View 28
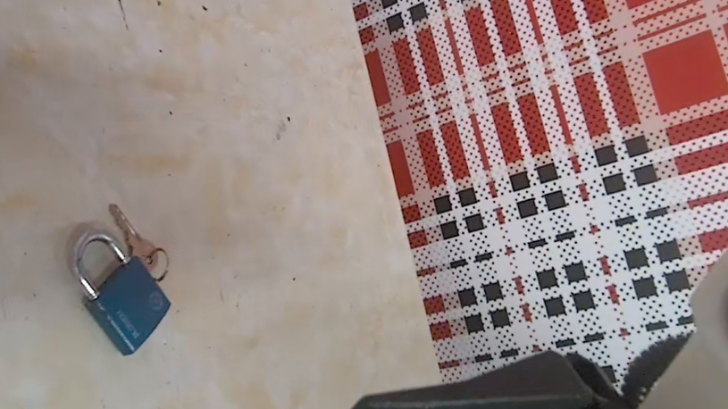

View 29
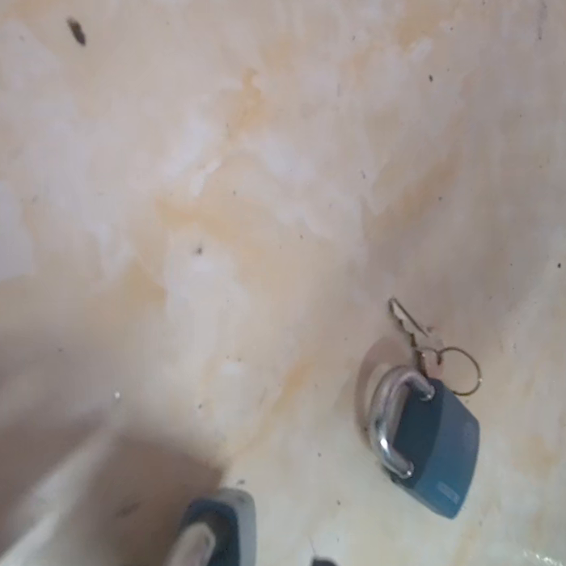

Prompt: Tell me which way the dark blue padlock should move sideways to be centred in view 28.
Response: right

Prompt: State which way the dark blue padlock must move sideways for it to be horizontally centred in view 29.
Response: left

